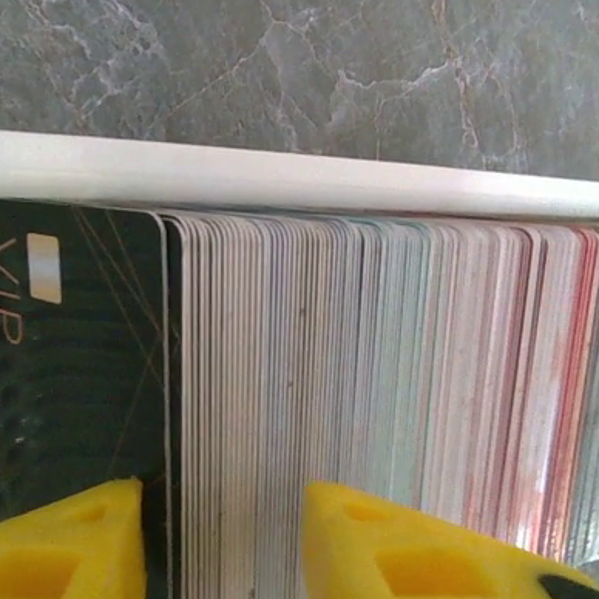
Tap the black VIP card located at column 60, row 368 on its right side, camera view. Does the black VIP card located at column 60, row 368 end up farther or closer, relative to the credit cards located at column 379, row 382?
(A) closer
(B) farther
Answer: (B)
To set a sponge in the same half of the image as the black VIP card located at column 60, row 368, should the robot put it in the right or left half?
(A) right
(B) left
Answer: (B)
